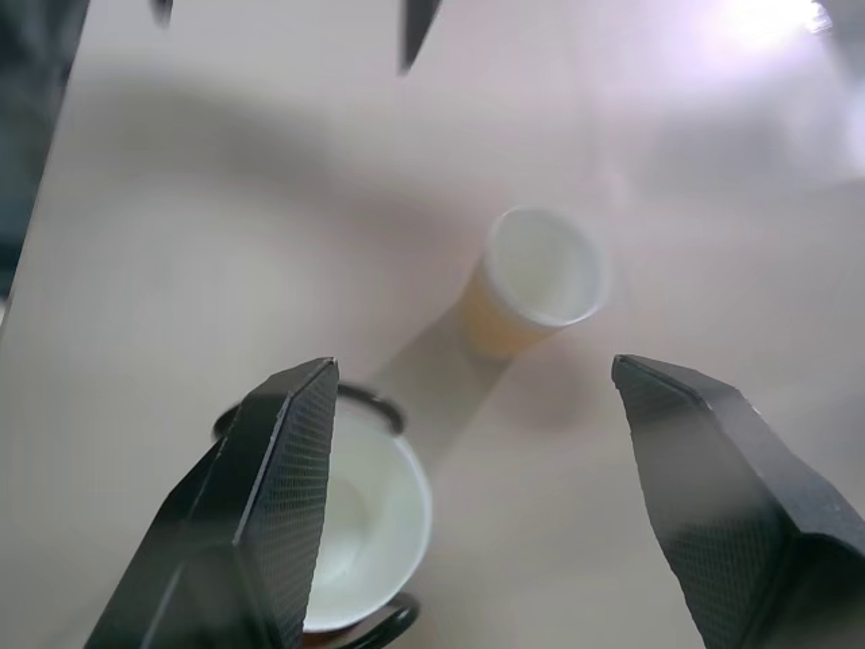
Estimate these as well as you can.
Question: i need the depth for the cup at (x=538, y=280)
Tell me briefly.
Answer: Approximately 32.6 centimeters.

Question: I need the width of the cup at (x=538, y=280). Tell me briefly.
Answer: 6.7 centimeters or so.

